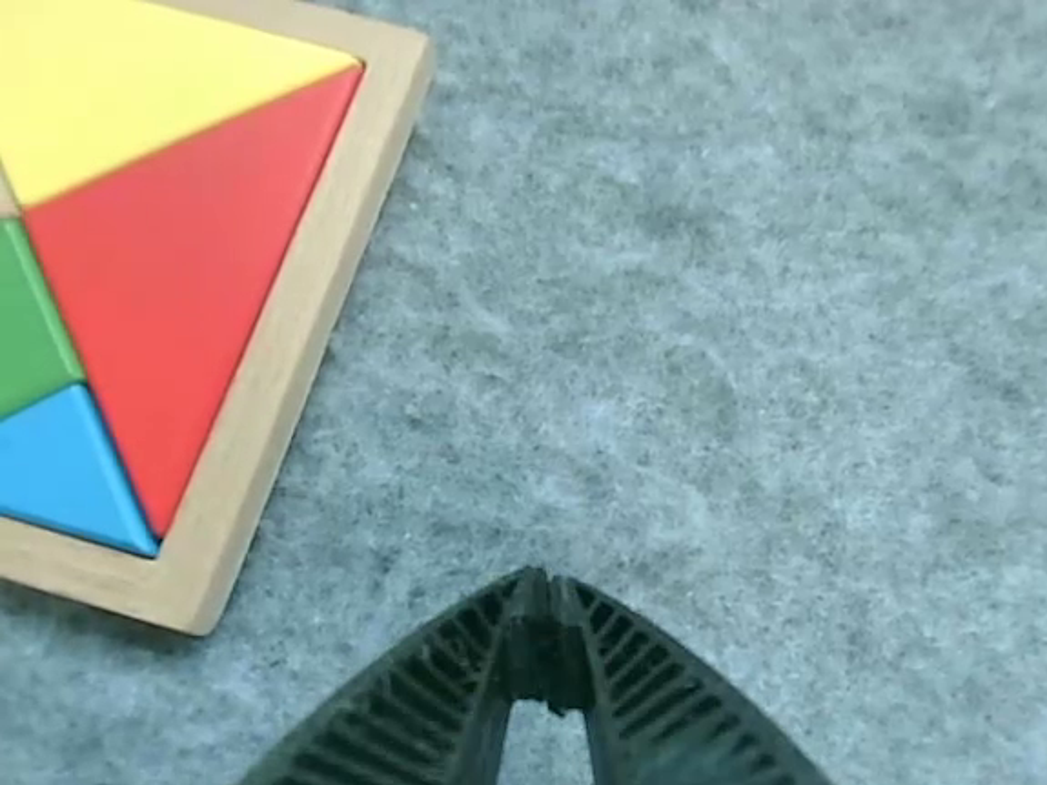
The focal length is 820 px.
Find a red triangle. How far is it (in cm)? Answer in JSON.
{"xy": [164, 250], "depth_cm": 15.0}
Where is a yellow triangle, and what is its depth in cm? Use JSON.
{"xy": [106, 81], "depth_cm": 15.7}
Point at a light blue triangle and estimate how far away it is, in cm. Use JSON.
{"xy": [62, 474], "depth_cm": 13.9}
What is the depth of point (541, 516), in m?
0.149
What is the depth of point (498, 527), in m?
0.149
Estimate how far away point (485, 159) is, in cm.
16.6
